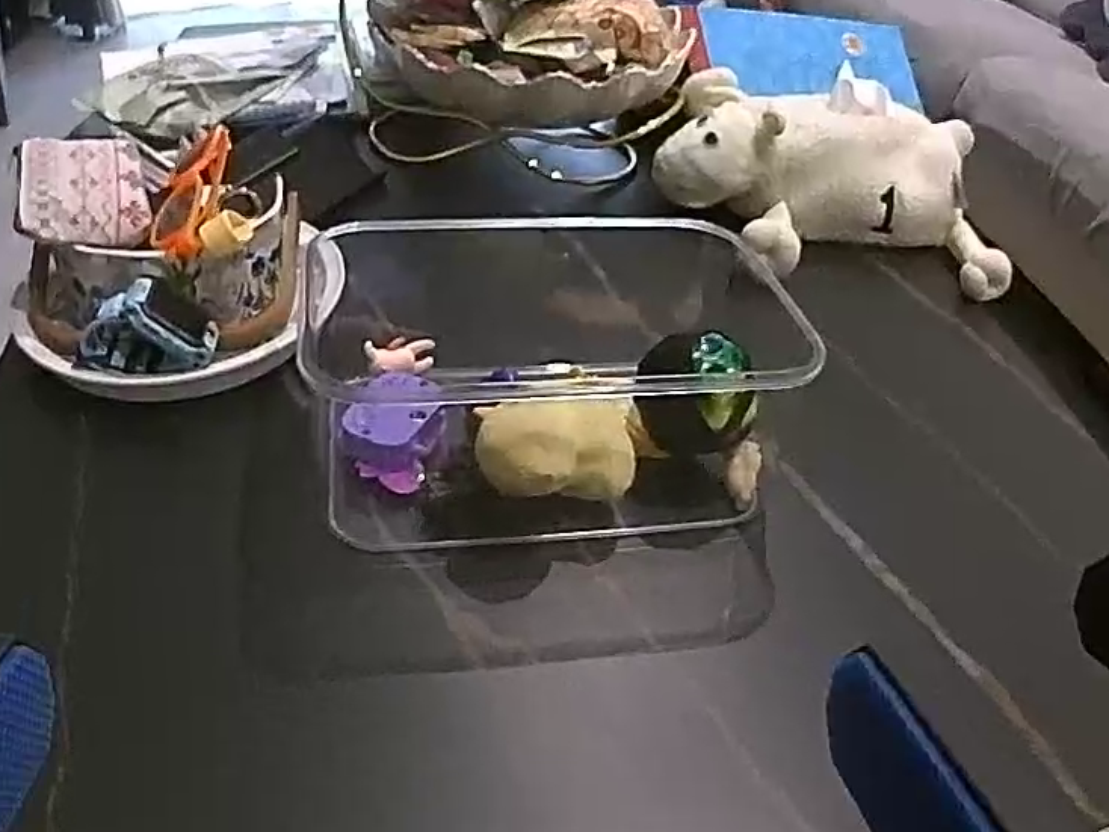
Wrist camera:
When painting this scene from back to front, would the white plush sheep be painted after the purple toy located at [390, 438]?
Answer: no
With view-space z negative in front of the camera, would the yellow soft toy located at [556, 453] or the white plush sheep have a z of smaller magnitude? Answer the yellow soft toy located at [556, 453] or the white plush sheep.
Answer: the yellow soft toy
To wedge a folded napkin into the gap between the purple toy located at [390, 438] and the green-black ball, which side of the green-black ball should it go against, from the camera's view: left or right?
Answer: left
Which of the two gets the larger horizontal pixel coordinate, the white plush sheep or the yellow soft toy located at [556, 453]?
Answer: the white plush sheep
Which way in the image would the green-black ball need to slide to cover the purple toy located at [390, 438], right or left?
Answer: left
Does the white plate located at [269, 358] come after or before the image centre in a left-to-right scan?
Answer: before
